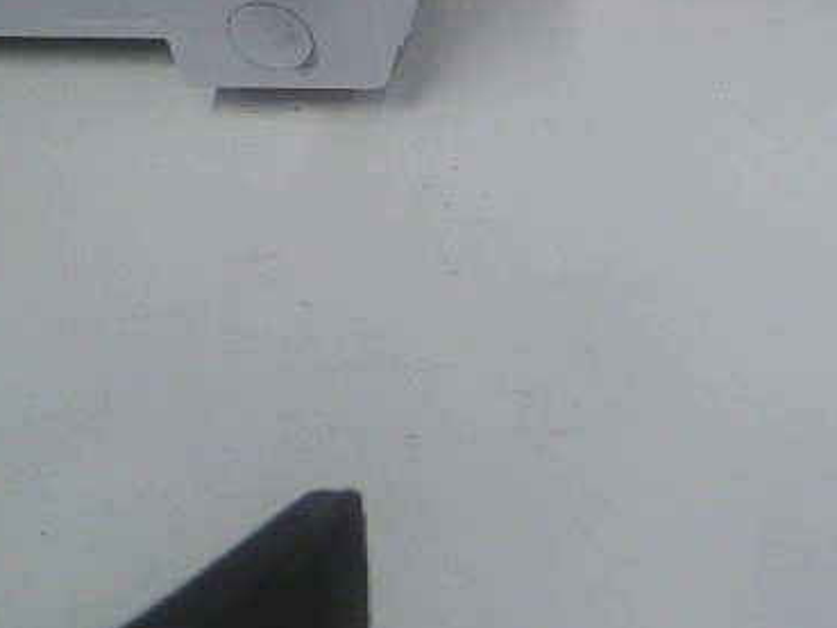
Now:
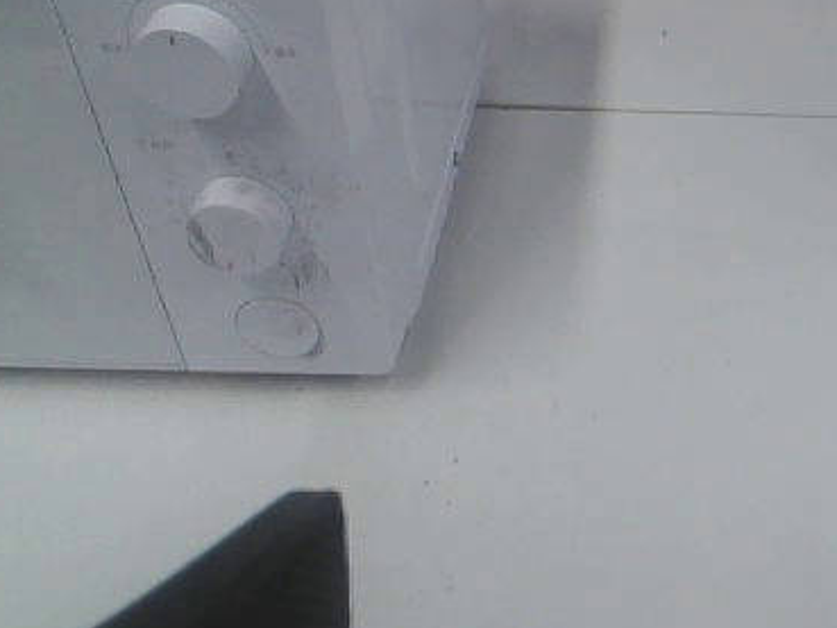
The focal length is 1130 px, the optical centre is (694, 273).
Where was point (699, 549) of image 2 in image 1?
[693, 241]
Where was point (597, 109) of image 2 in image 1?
out of view
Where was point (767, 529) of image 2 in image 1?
[758, 223]
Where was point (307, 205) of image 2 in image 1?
out of view
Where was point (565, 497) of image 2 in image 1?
[562, 199]
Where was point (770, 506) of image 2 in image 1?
[761, 204]
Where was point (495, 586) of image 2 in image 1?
[497, 273]
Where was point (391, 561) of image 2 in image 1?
[395, 254]
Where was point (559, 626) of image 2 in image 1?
[559, 306]
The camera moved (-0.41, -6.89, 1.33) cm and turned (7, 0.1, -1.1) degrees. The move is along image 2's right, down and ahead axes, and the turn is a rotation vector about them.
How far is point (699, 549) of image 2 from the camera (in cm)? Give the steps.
In image 1: (693, 241)
Lens distortion: small
Corrected for the turn = (693, 241) rotated by (-7, -0.1, 1.1) degrees = (690, 379)
Disparity in y = 379 - 549 = -170 px
Pixels from centre = 379 - 273 = 106 px
Depth = (focal length * move down - pixels from centre * move ahead) / disparity = (1130 * (-6.89) - 106 * 1.33) / (-170) = (-7785.7 - 140.98) / (-170) = -7926.68 / (-170) = 46.6 cm
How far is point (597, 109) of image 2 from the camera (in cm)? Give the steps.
In image 1: out of view, so can't triangulate
Depth ≈ 71.3 cm
